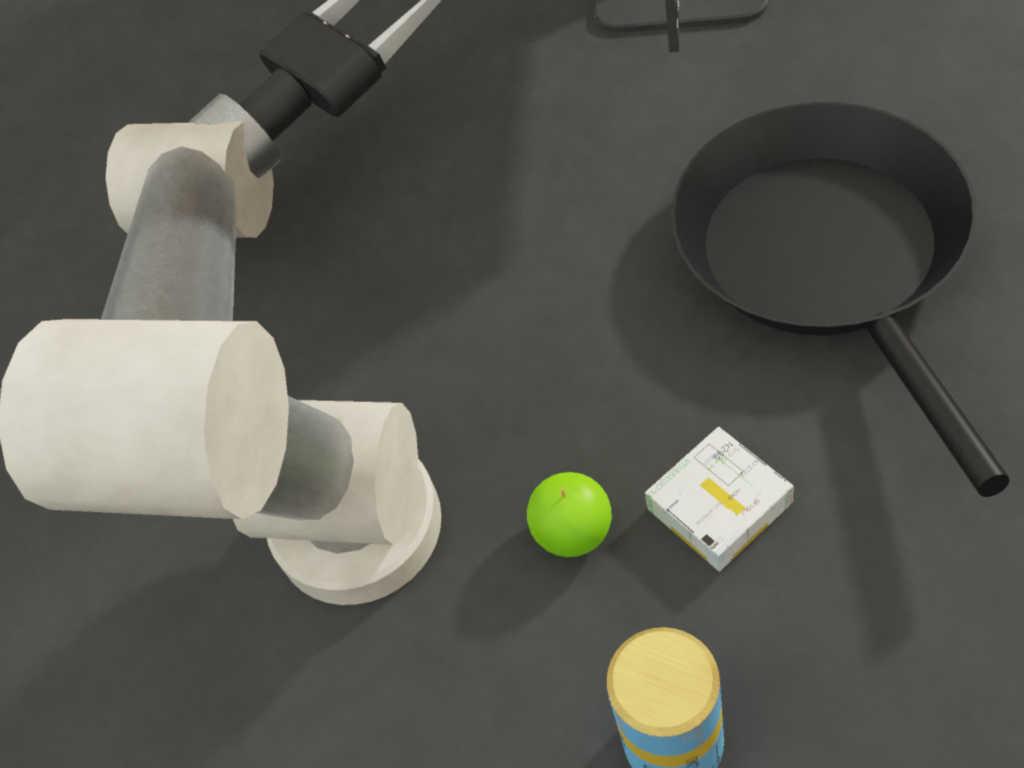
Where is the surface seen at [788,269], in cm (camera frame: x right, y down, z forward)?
(22.9, -9.5, 99.9)

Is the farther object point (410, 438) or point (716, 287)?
point (716, 287)

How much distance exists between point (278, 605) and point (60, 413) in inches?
14.58

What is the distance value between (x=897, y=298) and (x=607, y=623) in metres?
0.36

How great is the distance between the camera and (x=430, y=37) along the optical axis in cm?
124.3

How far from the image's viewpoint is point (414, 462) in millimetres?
888

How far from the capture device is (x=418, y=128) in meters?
1.17

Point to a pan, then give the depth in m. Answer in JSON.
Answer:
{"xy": [836, 237], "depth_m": 1.009}

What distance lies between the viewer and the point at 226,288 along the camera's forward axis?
75.7 centimetres

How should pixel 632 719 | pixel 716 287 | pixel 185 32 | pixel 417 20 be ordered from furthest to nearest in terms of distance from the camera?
pixel 185 32, pixel 417 20, pixel 716 287, pixel 632 719

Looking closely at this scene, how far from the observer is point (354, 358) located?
1028mm

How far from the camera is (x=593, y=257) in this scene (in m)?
1.05

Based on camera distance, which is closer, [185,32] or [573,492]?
[573,492]

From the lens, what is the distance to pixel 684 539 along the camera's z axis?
87.9cm

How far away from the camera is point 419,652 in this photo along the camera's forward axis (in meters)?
0.87

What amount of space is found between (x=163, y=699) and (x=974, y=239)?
28.85 inches

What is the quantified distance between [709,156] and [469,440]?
0.32 m

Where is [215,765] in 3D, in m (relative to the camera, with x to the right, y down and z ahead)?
(-0.209, 0.269, 0.848)
